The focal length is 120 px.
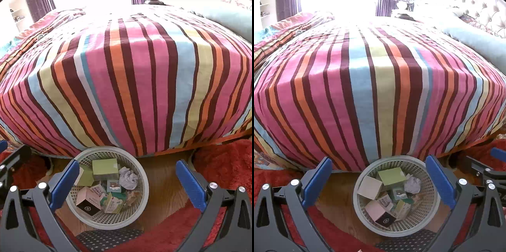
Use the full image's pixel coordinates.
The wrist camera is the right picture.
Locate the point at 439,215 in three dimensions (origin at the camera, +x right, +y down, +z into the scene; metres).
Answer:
(0.289, 0.434, 0.397)

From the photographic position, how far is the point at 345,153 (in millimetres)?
279

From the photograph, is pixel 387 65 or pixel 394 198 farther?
pixel 394 198

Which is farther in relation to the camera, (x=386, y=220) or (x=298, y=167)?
(x=298, y=167)

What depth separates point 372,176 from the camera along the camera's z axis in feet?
1.167

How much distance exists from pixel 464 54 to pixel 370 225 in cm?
58.7

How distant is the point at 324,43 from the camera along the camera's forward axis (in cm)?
22.0

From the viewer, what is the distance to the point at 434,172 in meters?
0.092

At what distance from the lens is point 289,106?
0.163m

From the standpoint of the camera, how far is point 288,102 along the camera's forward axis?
0.159 metres

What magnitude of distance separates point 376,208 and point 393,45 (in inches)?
15.87

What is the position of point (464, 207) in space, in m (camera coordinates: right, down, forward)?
(0.048, 0.046, 0.043)

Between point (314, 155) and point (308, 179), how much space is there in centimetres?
23.2

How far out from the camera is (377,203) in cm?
29.0

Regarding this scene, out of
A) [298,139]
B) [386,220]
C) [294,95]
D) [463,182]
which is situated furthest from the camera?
[386,220]

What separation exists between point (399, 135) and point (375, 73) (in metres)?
0.146

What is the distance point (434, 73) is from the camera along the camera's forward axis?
178 millimetres
